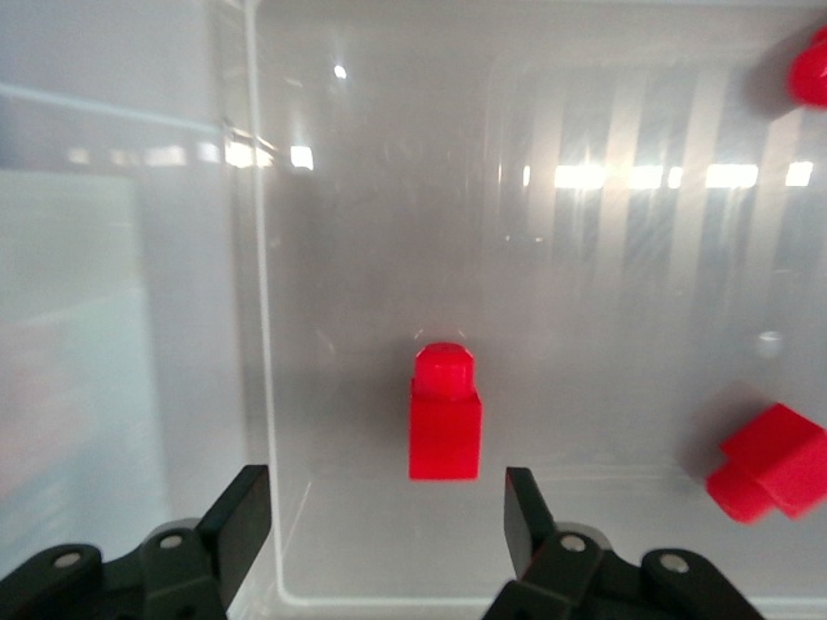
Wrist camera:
Taking its longest dimension, the red block at (446, 407) measures about 61mm.
The camera depth at the red block at (446, 407) is 215mm.
The real width of the red block at (446, 407) is roughly 31mm.
